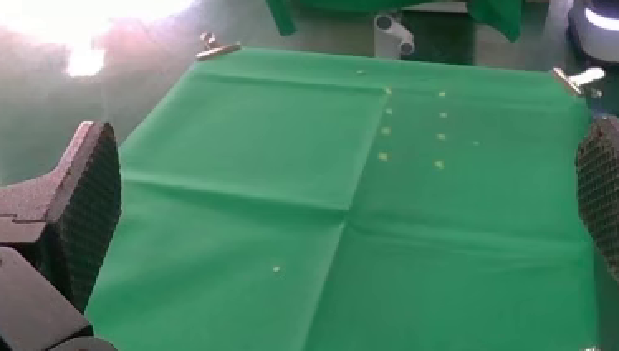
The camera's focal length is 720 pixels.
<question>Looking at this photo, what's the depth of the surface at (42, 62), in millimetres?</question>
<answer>2298</answer>
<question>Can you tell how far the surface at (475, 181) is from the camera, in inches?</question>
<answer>33.1</answer>
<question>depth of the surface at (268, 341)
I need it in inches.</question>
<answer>26.5</answer>
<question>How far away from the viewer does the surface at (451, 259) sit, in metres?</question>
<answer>0.746</answer>
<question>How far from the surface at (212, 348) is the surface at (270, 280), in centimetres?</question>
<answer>9.4</answer>
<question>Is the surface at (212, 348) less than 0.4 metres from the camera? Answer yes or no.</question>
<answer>No.</answer>
